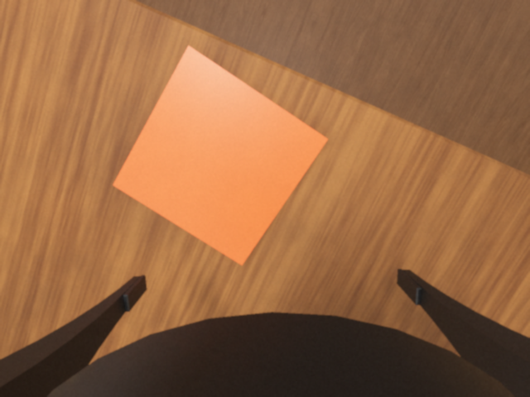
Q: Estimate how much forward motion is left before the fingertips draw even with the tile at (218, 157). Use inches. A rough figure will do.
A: 2 inches
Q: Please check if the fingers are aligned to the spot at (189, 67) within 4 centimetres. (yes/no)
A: No
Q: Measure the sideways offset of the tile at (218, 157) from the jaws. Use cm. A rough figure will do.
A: 3 centimetres left
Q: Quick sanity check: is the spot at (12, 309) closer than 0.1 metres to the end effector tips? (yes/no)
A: No
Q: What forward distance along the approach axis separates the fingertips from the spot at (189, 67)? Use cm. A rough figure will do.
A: 5 centimetres
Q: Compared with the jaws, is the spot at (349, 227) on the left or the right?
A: Right
